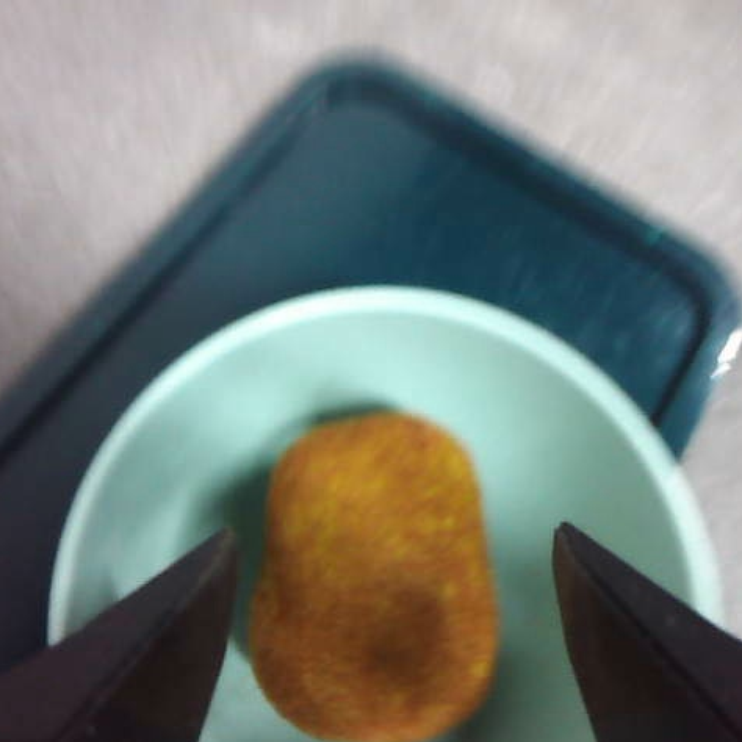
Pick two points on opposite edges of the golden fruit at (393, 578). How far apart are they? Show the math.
Physical size ≈ 5.2 cm
Opposite edges: (257, 578), (492, 578)
Apparent size = 492 − 257 = 235 px
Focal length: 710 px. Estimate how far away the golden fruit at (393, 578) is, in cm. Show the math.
Depth = focal length × physical size ÷ apparent size = 710 × 5.2 ÷ 235 = 15.7 cm
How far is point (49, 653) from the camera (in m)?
0.083
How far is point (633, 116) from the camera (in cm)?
25.9
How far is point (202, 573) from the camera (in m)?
0.104
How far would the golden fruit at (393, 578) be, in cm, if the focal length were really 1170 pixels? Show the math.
Depth = focal length × physical size ÷ apparent size = 1170 × 5.2 ÷ 235 = 25.9 cm
